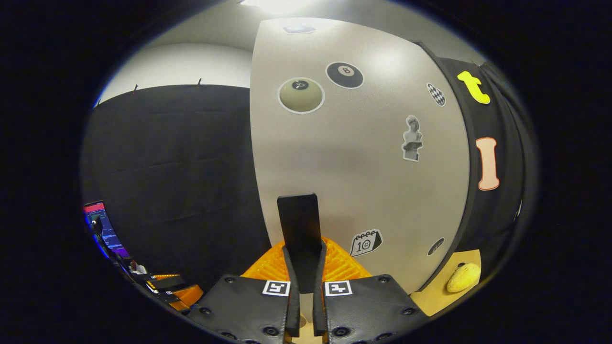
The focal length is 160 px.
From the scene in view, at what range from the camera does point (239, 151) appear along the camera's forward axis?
3.375 ft

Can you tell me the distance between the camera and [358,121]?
0.143 meters

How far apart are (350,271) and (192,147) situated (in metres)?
1.102

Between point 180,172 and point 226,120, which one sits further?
point 226,120

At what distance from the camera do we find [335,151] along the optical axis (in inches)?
5.64

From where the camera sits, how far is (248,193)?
3.461 ft

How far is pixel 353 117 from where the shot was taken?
0.467ft

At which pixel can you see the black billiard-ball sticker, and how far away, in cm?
[345, 75], 14.1 cm

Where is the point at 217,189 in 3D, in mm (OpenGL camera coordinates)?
(-603, -109, -913)

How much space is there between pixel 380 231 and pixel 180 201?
107.7 centimetres

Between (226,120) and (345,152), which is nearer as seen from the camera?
(345,152)

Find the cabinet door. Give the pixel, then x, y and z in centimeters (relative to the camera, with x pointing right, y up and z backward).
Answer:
[354, 186], at (4.6, -1.2, -14.7)

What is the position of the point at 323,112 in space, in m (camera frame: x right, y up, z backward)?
(0.016, 0.071, -0.140)

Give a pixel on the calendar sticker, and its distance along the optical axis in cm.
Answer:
(366, 242), 15.6 cm

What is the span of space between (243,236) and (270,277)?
44.18 inches

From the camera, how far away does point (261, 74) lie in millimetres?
131

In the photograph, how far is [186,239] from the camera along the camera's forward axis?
0.716 m

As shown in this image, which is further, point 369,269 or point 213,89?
point 213,89

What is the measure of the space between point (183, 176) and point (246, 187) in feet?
1.538

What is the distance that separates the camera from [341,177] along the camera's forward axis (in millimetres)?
145
